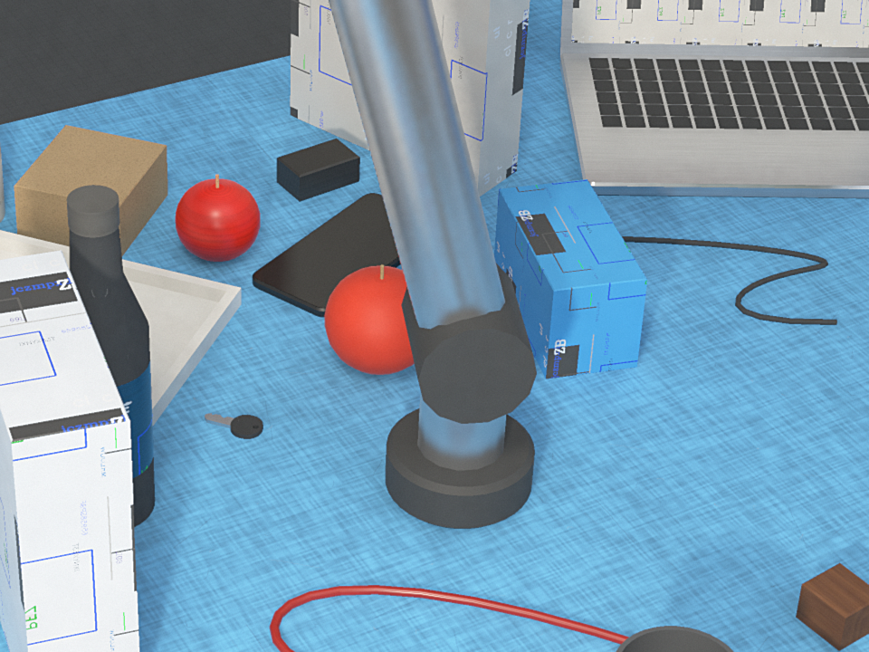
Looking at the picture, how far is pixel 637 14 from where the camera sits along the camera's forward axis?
6.406 ft

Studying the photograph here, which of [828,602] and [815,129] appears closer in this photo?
[828,602]

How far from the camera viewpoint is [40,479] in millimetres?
1207

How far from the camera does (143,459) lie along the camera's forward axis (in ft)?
4.725

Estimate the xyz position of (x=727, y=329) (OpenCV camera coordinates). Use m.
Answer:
(0.211, 0.002, 1.666)

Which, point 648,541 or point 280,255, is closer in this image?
point 648,541

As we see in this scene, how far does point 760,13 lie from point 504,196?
0.416 m

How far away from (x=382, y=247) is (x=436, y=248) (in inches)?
13.90

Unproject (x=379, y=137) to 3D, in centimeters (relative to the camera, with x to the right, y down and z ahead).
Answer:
(-3.1, -10.8, 132.3)

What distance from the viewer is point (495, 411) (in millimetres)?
1429

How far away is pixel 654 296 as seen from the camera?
5.561ft

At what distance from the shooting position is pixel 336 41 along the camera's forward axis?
180.7cm

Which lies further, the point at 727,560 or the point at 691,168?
the point at 691,168

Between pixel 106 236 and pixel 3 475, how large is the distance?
17.1 cm

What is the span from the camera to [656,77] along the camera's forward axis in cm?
193.0

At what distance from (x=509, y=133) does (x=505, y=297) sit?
384mm

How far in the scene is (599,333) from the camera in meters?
1.596

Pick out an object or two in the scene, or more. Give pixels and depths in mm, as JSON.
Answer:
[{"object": "block", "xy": [835, 606], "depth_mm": 1389}]
